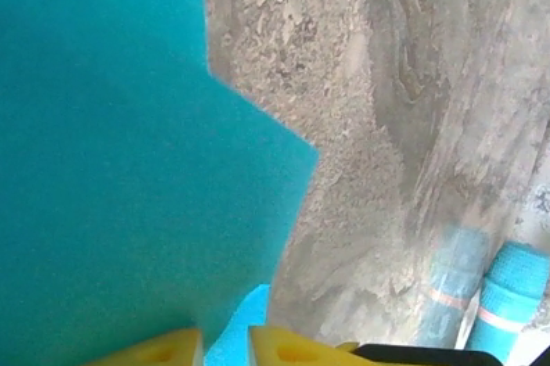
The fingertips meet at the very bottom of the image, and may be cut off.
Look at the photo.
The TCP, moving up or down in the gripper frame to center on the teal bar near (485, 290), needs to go 9.2 in down.
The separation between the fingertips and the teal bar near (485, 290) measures 17.4 in.
